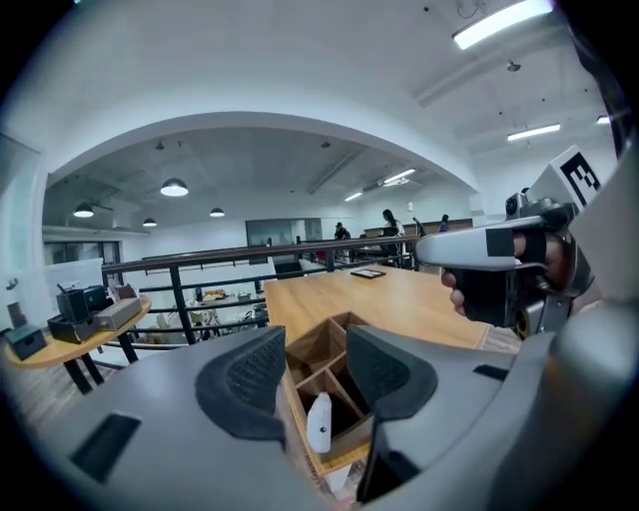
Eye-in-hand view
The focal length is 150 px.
point-to-point distance the point at (x=312, y=183)–the point at (x=430, y=192) (m): 5.32
sensor-to-point at (x=312, y=183) distance (m): 6.78
the point at (x=259, y=207) depth estimate (m): 6.92
